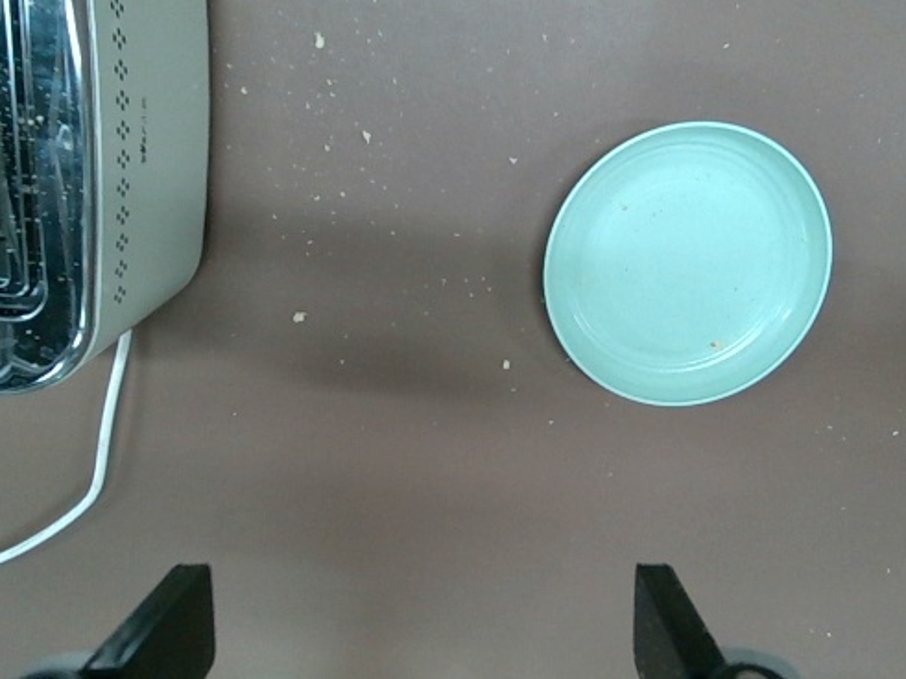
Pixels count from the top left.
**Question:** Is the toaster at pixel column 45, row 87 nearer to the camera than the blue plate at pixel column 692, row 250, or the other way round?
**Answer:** The toaster

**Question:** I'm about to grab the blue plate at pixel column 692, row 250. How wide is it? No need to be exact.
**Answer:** 0.20 m

